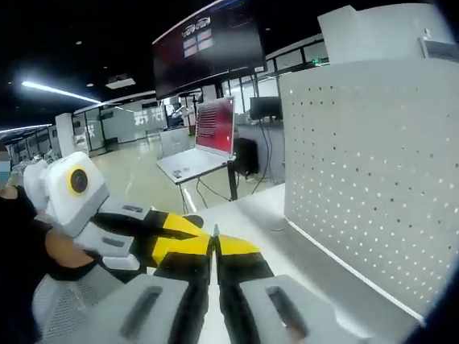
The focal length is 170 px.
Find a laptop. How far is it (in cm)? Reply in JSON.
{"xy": [212, 151], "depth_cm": 77.5}
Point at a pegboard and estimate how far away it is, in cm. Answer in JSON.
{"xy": [347, 199], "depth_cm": 21.9}
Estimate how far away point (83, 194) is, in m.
0.12
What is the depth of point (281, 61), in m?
3.75
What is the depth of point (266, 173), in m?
2.56
